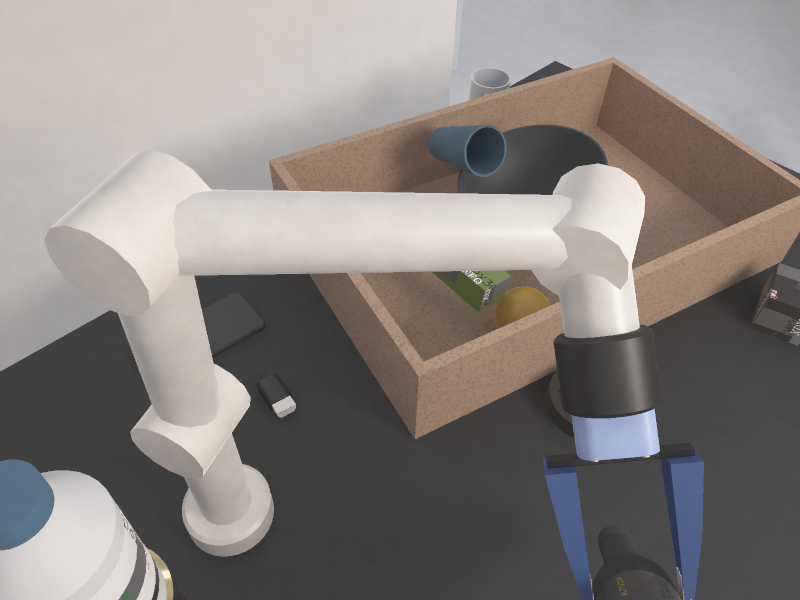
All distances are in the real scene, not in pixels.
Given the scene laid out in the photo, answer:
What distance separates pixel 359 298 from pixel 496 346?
0.529 ft

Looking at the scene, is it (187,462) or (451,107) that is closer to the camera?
(187,462)

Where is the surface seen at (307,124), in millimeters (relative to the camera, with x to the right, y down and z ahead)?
(-184, -349, 1325)

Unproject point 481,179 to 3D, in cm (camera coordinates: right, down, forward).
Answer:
(11.7, -17.3, 95.9)

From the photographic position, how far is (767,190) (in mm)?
911

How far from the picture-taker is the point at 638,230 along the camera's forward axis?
0.456 meters

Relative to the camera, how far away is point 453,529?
67.8cm

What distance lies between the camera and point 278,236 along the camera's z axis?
38.4cm

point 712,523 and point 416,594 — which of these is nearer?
point 416,594

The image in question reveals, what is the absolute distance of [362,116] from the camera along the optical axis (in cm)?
142.8

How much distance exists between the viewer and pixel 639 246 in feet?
3.148

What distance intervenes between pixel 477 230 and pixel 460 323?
449 millimetres

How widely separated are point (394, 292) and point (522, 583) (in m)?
0.397

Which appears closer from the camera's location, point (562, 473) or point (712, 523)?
point (562, 473)

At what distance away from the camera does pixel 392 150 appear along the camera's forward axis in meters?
0.969

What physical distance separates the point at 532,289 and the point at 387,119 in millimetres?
809

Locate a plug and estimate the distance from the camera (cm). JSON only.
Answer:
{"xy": [276, 395], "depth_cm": 76.2}

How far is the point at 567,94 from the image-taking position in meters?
1.075
